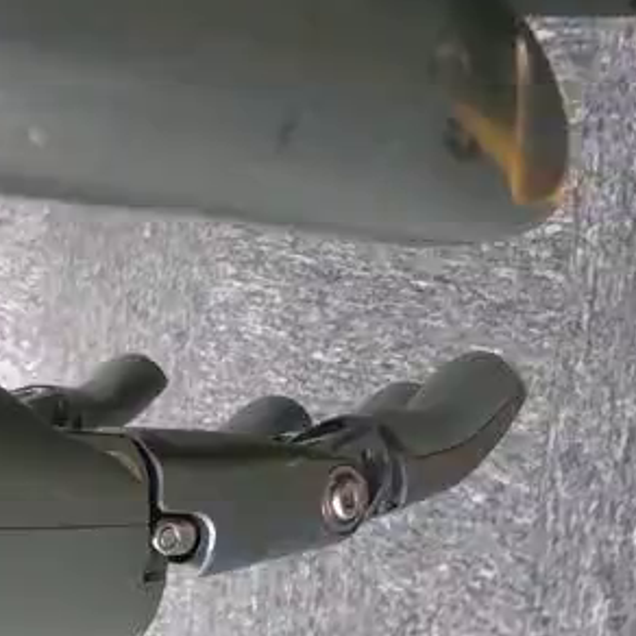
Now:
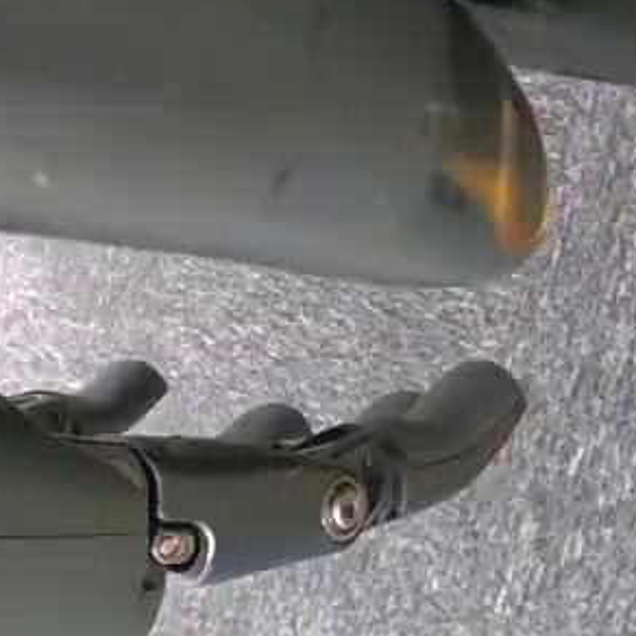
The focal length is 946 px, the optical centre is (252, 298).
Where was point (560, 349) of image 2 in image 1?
[605, 414]
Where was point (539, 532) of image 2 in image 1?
[612, 610]
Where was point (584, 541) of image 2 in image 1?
out of view
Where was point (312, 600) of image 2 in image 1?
out of view
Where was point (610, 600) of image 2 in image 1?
out of view
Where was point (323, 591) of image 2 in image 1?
out of view
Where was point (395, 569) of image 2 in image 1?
out of view
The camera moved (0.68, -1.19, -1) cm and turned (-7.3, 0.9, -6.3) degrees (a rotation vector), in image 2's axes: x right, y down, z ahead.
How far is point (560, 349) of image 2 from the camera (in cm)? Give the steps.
Same point in image 1: (605, 414)
Lens distortion: small
With the camera's turn undone = (605, 414) rotated by (7.3, -0.9, 6.3) degrees = (577, 329)
Disparity in y = 329 - 349 = -20 px
Pixels from centre = 329 - 298 = 31 px
Depth = (focal length · move down - pixels from centre · move ahead) / disparity = (946 · (-1.19) - 31 · (-1)) / (-20) = (-1125.74 - (-31)) / (-20) = -1094.74 / (-20) = 54.7 cm
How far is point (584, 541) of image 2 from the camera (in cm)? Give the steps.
Same point in image 1: out of view, so can't triangulate
Depth ≈ 54.0 cm
